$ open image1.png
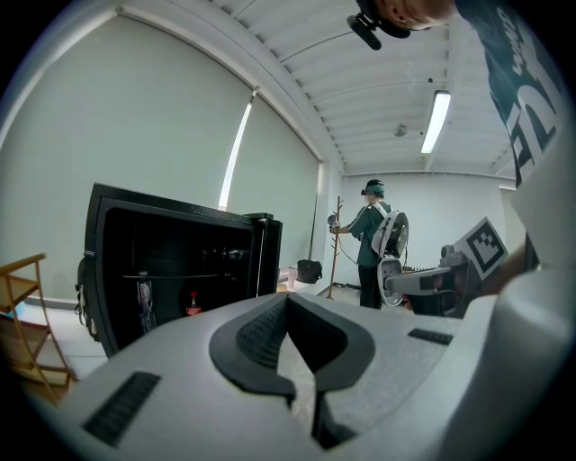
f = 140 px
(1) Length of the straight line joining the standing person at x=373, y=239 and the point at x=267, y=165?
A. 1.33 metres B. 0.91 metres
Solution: A.
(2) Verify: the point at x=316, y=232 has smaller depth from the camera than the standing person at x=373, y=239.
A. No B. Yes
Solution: A.
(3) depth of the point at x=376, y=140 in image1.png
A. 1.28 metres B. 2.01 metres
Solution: B.
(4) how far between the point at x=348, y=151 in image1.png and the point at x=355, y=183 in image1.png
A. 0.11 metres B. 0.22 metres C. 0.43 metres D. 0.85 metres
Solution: D.
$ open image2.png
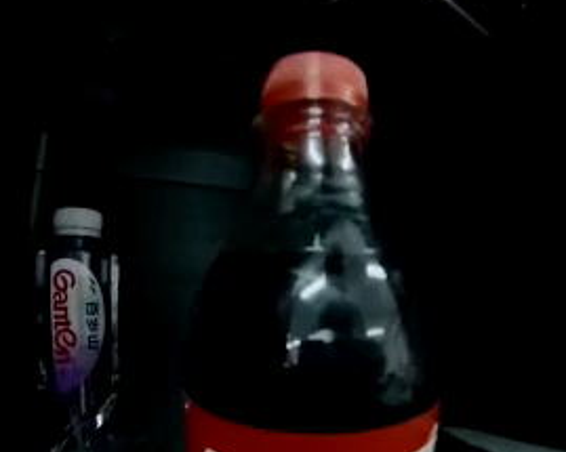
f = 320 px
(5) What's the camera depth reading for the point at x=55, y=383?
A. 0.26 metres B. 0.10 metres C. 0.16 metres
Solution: C.
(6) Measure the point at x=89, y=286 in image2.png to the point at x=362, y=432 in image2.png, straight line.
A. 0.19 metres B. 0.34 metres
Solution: A.
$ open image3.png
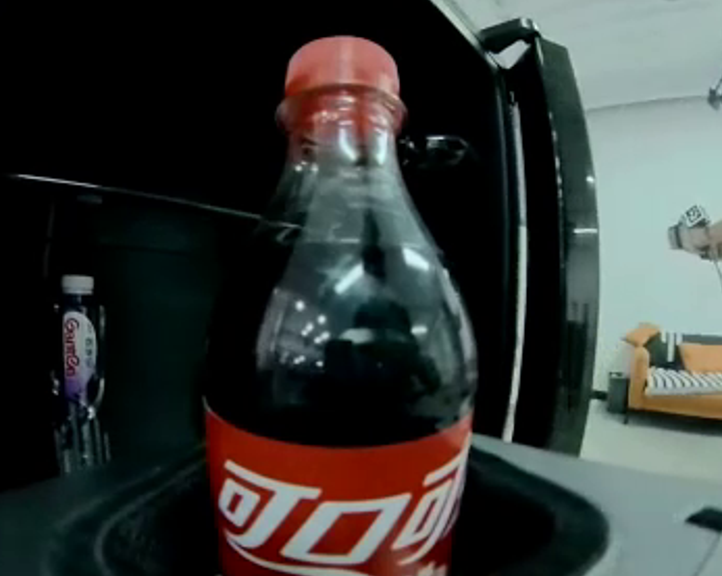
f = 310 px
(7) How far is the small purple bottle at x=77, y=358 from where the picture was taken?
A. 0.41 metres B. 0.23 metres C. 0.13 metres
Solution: B.
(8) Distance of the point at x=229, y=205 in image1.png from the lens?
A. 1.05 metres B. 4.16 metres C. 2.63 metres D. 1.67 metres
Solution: A.
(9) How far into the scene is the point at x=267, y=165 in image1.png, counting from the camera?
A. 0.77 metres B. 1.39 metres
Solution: B.
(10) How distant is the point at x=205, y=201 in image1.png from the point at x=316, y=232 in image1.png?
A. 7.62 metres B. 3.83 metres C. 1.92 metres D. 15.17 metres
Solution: C.
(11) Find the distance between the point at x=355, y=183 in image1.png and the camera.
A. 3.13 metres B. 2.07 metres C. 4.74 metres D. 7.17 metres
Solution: A.
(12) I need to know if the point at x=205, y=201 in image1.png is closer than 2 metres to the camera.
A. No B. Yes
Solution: B.
